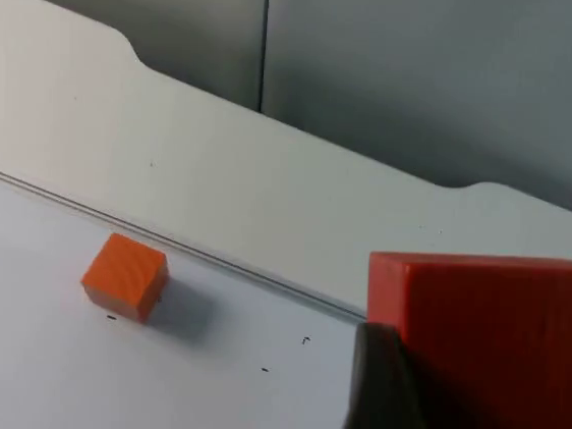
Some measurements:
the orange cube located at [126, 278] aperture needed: 6.2cm
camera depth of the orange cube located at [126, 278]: 49.4cm
